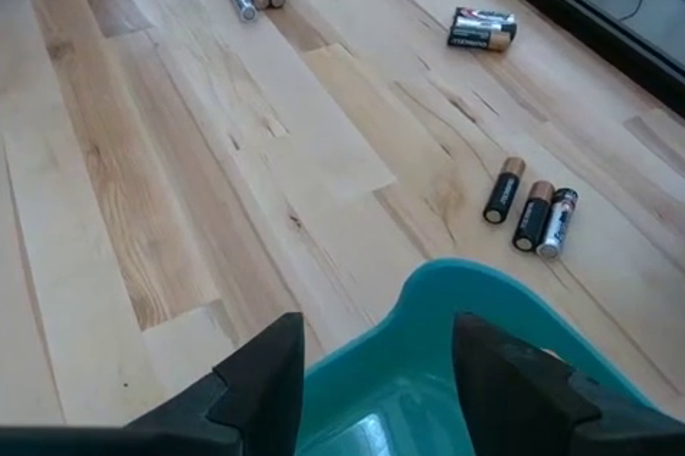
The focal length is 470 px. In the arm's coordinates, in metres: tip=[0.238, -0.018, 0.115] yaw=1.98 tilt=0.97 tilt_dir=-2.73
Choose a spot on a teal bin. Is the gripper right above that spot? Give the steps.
Teal bin: pixel (383, 433)
Spot straight below the gripper: (355, 450)
Offset right in the picture: about 0.013 m
Offset up in the picture: about 0.007 m
Picture right, in the arm's axes = (cos(yaw), sin(yaw)) = (cos(1.98), sin(1.98)) = (-0.398, 0.917)
Picture up, in the arm's axes = (-sin(yaw), cos(yaw)) = (-0.917, -0.398)
Move = offset right * picture right + offset up * picture up = 0.013 * (-0.398, 0.917) + 0.007 * (-0.917, -0.398) = (-0.012, 0.009) m
Goal = tip + move = (0.238, -0.018) + (-0.012, 0.009) = (0.226, -0.009) m
Length of the move = sqrt((-0.012)^2 + 0.009^2) = 0.015 m
Lined up (within 0.02 m)? 0.015 < 0.02, so yes
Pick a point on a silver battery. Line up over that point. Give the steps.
Silver battery: pixel (248, 16)
Spot straight below the gripper: (355, 450)
Offset right in the picture: about -0.083 m
Offset up in the picture: about 0.337 m
Picture right, in the arm's axes = (cos(yaw), sin(yaw)) = (cos(1.98), sin(1.98)) = (-0.398, 0.917)
Picture up, in the arm's axes = (-sin(yaw), cos(yaw)) = (-0.917, -0.398)
Move = offset right * picture right + offset up * picture up = -0.083 * (-0.398, 0.917) + 0.337 * (-0.917, -0.398) = (-0.276, -0.210) m
Goal = tip + move = (0.238, -0.018) + (-0.276, -0.210) = (-0.038, -0.228) m
Length of the move = sqrt((-0.276)^2 + (-0.210)^2) = 0.347 m
Lined up already (within 0.02 m)? 0.347 >= 0.02, so no
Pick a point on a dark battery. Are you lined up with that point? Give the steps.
Dark battery: pixel (533, 220)
Spot straight below the gripper: (355, 450)
Offset right in the picture: about 0.105 m
Offset up in the picture: about 0.124 m
Picture right, in the arm's axes = (cos(yaw), sin(yaw)) = (cos(1.98), sin(1.98)) = (-0.398, 0.917)
Picture up, in the arm's axes = (-sin(yaw), cos(yaw)) = (-0.917, -0.398)
Move = offset right * picture right + offset up * picture up = 0.105 * (-0.398, 0.917) + 0.124 * (-0.917, -0.398) = (-0.155, 0.047) m
Goal = tip + move = (0.238, -0.018) + (-0.155, 0.047) = (0.083, 0.029) m
Length of the move = sqrt((-0.155)^2 + 0.047^2) = 0.162 m
Lined up (within 0.02 m)? 0.162 >= 0.02, so no
